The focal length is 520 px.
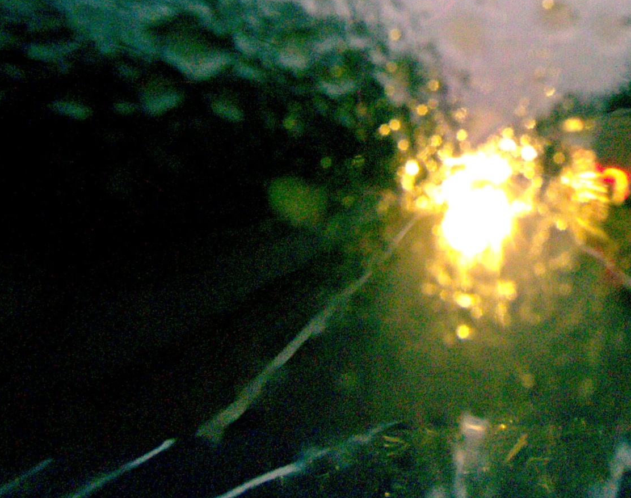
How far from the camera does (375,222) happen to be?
14.8m

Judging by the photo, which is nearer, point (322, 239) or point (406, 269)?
point (406, 269)

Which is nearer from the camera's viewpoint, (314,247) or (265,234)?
(314,247)

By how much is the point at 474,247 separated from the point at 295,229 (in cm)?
650

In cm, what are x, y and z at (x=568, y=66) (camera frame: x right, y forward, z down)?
(1576, 2948, -1155)

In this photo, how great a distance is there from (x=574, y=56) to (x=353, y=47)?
74.3 feet

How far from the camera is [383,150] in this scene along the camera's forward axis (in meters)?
55.0

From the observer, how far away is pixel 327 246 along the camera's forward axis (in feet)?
37.5

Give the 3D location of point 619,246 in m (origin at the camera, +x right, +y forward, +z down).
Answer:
(5.17, 8.17, 0.09)

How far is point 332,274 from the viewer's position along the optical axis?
27.6 feet

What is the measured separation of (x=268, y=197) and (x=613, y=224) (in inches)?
676

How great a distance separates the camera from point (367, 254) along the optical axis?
977 cm

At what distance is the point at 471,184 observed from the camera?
22.6m

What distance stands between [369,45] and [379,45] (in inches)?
50.9

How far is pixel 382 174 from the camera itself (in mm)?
46913

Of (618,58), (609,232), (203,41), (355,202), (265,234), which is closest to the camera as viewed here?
(609,232)

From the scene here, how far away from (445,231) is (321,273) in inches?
157

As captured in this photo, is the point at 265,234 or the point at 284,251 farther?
the point at 265,234

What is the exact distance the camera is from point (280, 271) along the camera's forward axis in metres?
9.41

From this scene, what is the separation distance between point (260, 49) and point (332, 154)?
9.38 m

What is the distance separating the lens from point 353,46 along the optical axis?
4661 centimetres

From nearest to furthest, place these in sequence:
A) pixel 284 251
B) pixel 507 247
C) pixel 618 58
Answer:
pixel 507 247, pixel 284 251, pixel 618 58

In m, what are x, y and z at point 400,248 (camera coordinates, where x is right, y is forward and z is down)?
(1.52, 9.85, 0.04)
